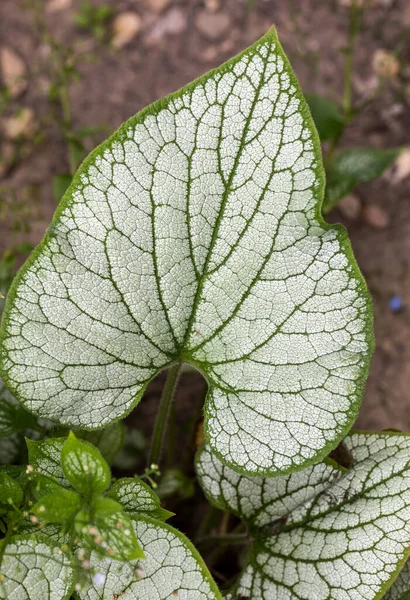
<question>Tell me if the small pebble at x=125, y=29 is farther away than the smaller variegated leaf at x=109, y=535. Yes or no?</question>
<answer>yes</answer>
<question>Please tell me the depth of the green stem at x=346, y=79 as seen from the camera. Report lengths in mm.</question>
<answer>432 millimetres</answer>
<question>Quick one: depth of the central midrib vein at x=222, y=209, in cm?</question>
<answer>27.7 centimetres</answer>
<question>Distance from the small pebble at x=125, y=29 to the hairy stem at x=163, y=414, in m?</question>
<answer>0.229 metres</answer>
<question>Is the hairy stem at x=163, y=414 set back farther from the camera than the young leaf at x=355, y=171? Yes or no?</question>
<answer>no</answer>
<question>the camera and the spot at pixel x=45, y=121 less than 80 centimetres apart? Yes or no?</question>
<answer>yes</answer>
